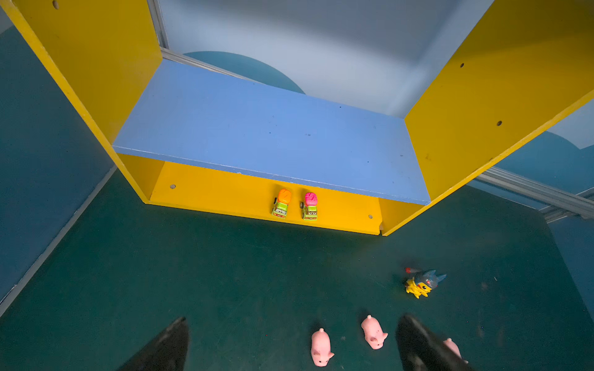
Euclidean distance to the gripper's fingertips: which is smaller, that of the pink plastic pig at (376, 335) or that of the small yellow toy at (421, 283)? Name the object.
pink plastic pig

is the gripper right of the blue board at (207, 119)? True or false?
True.

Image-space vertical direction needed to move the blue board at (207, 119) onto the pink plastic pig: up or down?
down

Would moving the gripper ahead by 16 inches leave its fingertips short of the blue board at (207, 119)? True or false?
False.

